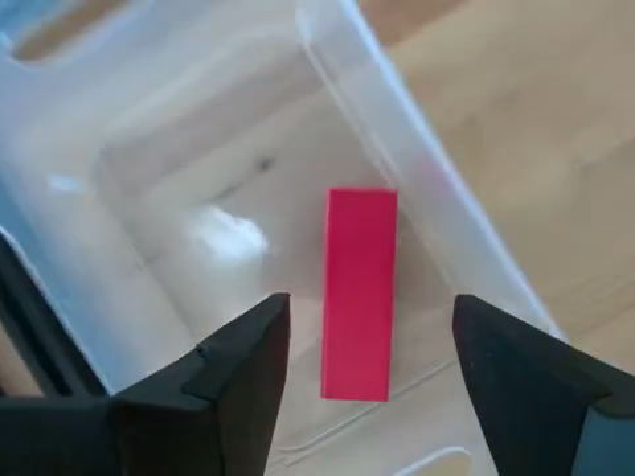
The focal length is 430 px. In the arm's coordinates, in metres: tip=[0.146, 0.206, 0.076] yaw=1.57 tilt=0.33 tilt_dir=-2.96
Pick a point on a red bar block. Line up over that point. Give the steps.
Red bar block: at (361, 209)
Spot straight below the gripper: (375, 282)
Error right in the picture ≈ -0.006 m
Error up in the picture ≈ 0.030 m
Picture right, in the arm's axes = (cos(yaw), sin(yaw)) = (cos(1.57), sin(1.57)) = (0.001, 1.000)
Picture up, in the arm's axes = (-sin(yaw), cos(yaw)) = (-1.000, 0.001)
Move = error right × picture right + error up × picture up = -0.006 × (0.001, 1.000) + 0.030 × (-1.000, 0.001) = (-0.030, -0.006) m
Target = tip + move = (0.146, 0.206) + (-0.030, -0.006) = (0.116, 0.200) m
Length of the move = √((-0.030)² + (-0.006)²) = 0.031 m
Lined up to begin with (within 0.02 m)? 0.031 ≥ 0.02, so no
